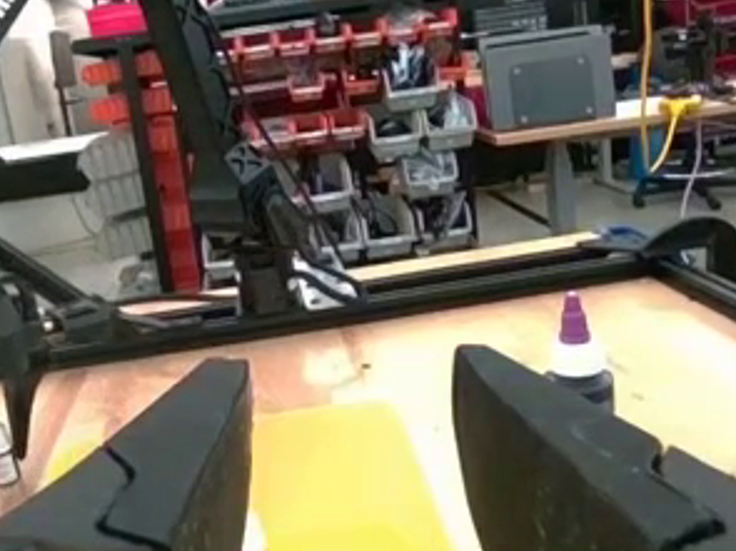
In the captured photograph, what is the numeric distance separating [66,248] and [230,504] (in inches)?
149.12

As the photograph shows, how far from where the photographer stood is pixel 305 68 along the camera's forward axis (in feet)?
7.169

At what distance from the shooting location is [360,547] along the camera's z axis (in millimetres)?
429

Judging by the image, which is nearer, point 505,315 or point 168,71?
point 168,71

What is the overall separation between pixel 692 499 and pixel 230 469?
0.042 meters

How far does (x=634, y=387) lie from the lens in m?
0.576

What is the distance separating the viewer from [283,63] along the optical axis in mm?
2165

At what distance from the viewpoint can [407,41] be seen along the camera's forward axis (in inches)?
87.97

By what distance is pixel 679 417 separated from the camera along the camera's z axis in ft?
1.749

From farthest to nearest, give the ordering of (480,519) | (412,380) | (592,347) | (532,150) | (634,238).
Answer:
(532,150), (634,238), (412,380), (592,347), (480,519)

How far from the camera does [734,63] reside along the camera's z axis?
3.284 meters

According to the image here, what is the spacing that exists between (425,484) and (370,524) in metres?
0.037

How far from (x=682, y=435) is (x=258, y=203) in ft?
1.250

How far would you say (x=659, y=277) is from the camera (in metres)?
0.784

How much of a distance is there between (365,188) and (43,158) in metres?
1.818

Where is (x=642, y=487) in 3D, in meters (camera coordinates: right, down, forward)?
(0.022, 0.017, 0.070)

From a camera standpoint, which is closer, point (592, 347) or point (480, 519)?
point (480, 519)

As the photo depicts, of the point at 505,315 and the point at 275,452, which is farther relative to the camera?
the point at 505,315

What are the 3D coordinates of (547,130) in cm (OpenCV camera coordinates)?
(49.2, -40.6, 229.8)

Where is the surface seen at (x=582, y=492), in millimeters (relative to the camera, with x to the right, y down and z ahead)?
(18, 19, 73)

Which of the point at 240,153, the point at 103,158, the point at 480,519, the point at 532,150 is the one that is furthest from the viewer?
the point at 532,150

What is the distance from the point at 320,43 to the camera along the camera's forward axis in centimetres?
214.4

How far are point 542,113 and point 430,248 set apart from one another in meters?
0.498
